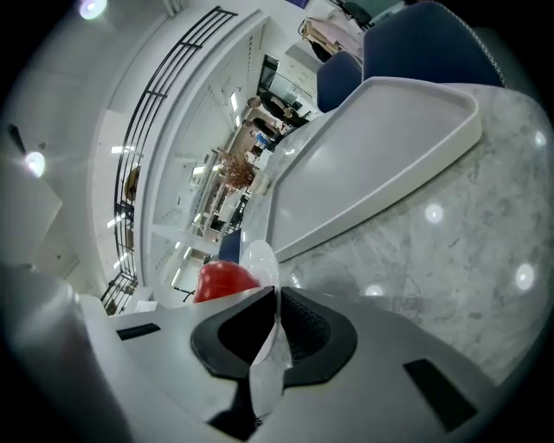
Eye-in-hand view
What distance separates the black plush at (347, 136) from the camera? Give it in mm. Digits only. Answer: Black plush not found
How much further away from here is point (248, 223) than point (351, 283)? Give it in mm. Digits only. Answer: 586
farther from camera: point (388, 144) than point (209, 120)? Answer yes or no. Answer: No
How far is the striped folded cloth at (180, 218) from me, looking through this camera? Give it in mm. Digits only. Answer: Not in frame
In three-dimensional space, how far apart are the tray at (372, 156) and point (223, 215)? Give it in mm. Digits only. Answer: 2874
